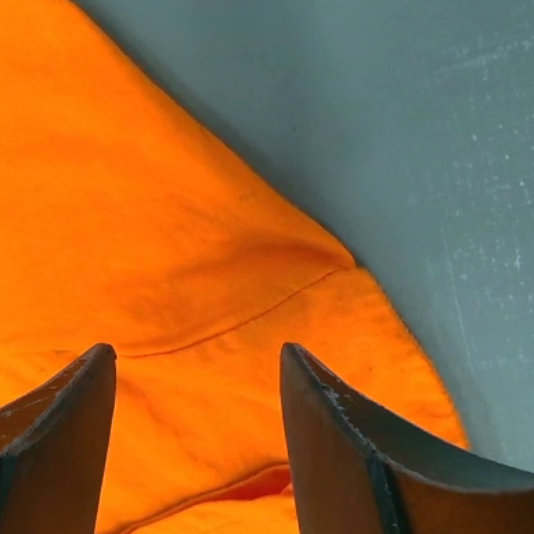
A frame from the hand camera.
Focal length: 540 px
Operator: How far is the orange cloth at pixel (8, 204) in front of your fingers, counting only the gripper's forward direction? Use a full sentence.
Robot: Along where the gripper points, the separation between its tips and the orange cloth at pixel (8, 204) is 0.064 m.
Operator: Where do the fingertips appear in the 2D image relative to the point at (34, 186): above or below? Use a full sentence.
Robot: The fingertips appear below the point at (34, 186) in the 2D image.
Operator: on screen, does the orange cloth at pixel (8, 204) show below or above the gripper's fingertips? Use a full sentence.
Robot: The orange cloth at pixel (8, 204) appears above the gripper's fingertips in the picture.
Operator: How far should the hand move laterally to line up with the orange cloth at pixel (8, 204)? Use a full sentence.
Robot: Seen from the wrist camera, the orange cloth at pixel (8, 204) is offset from the fingertips by 0.067 m to the left.
